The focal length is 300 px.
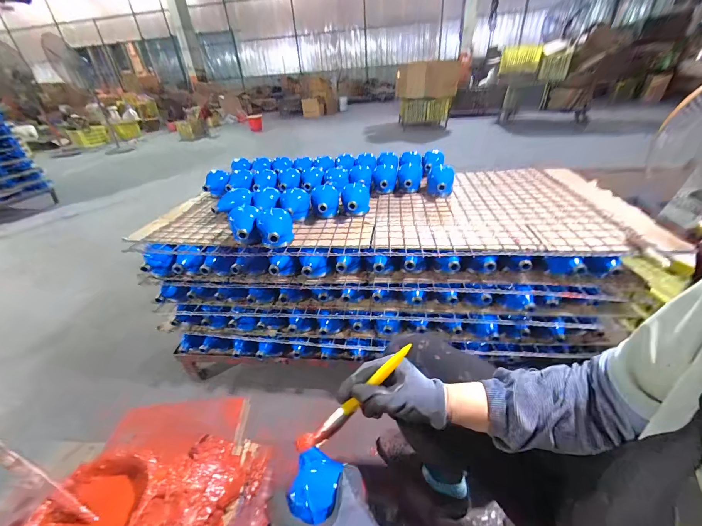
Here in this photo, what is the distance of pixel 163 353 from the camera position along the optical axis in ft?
4.216

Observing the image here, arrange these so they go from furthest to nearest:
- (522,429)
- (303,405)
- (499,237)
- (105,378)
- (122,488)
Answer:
(105,378), (303,405), (499,237), (122,488), (522,429)

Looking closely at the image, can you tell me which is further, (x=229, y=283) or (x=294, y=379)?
(x=294, y=379)

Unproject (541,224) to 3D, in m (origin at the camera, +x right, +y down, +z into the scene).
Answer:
(0.503, -0.102, 0.781)

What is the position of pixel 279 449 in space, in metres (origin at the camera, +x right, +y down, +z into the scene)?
(-0.205, 0.538, 0.851)

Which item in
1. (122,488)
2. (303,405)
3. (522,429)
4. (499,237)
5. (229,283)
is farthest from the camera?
(303,405)

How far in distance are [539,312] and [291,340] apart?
696 mm

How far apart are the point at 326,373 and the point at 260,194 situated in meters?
0.801

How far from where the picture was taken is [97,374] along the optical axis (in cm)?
108.1

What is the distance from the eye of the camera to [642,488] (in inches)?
9.69

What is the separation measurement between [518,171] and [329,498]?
4.122 ft

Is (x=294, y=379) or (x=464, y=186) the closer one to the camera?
(x=464, y=186)

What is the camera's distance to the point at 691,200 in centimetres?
85.4

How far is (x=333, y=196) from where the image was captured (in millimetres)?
941

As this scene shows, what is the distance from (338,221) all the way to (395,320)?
0.343 m

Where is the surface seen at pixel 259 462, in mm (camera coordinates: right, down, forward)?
(-182, 398, 589)

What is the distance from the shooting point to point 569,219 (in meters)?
0.797

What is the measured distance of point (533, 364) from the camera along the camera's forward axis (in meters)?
0.817

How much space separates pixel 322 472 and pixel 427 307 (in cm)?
56.0

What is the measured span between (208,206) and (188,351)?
1.651ft

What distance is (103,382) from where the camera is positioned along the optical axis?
107.3 cm

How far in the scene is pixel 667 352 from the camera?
0.267 metres

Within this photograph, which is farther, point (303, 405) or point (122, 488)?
point (303, 405)
